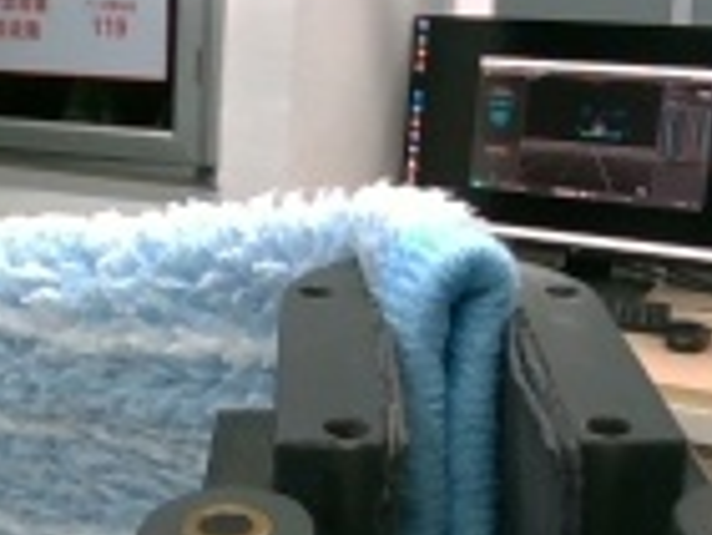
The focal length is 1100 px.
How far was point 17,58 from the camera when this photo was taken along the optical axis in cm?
156.3

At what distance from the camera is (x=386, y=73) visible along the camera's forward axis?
68.15 inches

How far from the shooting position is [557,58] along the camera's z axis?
1.72 m

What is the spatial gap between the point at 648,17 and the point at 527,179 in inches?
14.37

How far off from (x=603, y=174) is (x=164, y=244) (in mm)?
1629

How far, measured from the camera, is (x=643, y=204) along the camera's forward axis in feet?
5.54

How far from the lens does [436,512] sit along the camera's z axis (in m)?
0.09

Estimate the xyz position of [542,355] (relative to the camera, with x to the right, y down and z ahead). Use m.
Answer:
(0.015, 0.007, 0.090)

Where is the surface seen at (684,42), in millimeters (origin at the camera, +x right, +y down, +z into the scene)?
(485, -332, 1634)

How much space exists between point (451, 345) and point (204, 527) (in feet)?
0.11

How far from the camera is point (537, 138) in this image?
174.9 centimetres

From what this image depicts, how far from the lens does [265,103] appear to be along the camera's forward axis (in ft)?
4.73

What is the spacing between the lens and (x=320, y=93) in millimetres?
1514

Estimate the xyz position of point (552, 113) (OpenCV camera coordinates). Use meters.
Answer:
(0.309, -0.241, 1.734)

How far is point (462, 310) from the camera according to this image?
98mm

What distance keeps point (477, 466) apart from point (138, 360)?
57mm

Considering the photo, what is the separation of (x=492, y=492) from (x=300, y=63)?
1.39 metres
